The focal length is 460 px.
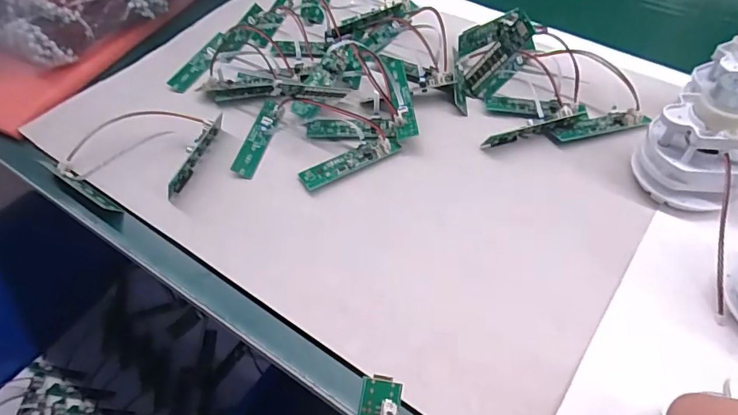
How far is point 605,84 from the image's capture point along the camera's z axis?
1.227 feet

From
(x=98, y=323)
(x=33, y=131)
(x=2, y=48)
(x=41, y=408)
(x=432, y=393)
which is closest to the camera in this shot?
(x=432, y=393)

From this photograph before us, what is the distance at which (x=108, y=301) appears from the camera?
2.315 ft

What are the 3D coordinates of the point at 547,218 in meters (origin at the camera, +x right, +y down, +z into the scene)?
(0.124, 0.008, 0.324)

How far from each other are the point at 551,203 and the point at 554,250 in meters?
0.041

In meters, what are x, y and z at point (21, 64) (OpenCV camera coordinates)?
(-0.336, -0.138, 0.449)

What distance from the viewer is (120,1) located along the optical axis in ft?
1.520

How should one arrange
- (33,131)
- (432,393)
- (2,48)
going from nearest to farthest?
(432,393) < (33,131) < (2,48)

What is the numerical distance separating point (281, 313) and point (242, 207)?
0.094 metres

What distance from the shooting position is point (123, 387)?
0.628m

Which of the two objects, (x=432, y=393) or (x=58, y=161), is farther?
(x=58, y=161)

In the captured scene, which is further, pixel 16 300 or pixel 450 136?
pixel 16 300

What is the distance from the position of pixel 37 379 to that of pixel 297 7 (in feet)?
1.997

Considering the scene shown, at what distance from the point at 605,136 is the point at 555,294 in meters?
0.152

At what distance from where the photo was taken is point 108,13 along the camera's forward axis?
0.457 metres

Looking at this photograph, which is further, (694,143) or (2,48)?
(2,48)

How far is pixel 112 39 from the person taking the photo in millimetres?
480

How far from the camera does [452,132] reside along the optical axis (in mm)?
380

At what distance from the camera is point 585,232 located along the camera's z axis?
313 mm

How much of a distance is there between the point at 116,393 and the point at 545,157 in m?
0.615

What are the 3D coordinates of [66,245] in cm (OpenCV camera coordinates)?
(-42.8, 5.3, 65.7)

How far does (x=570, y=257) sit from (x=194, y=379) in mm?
544

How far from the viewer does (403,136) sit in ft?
1.188
